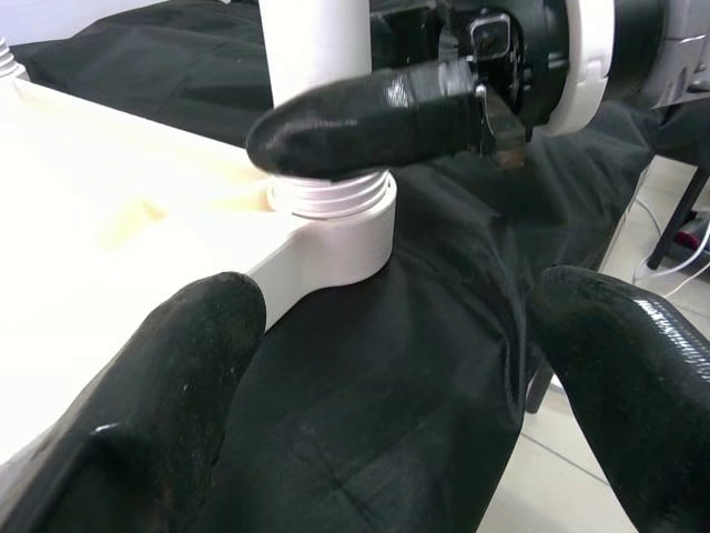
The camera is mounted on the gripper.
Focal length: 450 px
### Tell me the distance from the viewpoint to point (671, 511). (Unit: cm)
6.1 centimeters

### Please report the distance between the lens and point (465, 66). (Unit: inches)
5.3 inches

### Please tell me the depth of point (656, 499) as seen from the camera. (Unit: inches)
2.5 inches

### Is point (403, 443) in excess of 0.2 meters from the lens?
no

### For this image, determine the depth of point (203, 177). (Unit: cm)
21.2 centimeters

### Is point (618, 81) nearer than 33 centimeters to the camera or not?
yes

